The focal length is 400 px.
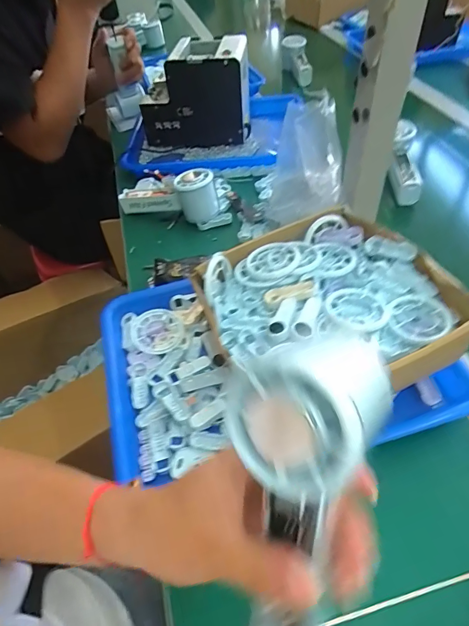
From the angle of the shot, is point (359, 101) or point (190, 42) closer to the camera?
point (359, 101)

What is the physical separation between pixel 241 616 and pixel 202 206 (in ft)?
1.520

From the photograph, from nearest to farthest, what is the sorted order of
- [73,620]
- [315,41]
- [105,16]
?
[73,620] < [105,16] < [315,41]

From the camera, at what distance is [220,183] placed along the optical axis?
2.113 feet

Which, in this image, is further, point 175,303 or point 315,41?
point 315,41

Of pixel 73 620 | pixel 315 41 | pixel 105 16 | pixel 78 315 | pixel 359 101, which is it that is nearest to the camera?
pixel 73 620

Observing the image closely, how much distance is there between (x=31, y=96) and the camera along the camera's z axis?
0.655m

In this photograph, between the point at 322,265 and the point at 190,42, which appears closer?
the point at 322,265

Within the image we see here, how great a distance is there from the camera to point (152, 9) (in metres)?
1.276

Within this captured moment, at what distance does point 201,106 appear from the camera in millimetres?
682

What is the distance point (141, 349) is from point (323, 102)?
13.37 inches

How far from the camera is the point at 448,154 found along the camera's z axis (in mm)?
772

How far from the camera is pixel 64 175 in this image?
2.431 ft

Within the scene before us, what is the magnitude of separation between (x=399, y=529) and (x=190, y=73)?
2.221ft

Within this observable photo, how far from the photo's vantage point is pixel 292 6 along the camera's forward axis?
3.901ft

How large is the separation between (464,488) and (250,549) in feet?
0.830

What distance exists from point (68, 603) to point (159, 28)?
1.338 m

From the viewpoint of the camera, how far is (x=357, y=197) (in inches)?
20.06

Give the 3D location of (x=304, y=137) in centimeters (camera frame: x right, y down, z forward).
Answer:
(8.5, -21.3, 48.7)

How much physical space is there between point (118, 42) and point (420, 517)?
83.9 centimetres

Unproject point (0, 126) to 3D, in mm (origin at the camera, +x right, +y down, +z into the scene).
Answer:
(-393, -313, 674)

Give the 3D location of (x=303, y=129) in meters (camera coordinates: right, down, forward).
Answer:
(0.083, -0.221, 0.485)

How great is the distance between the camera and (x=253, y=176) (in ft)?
2.191
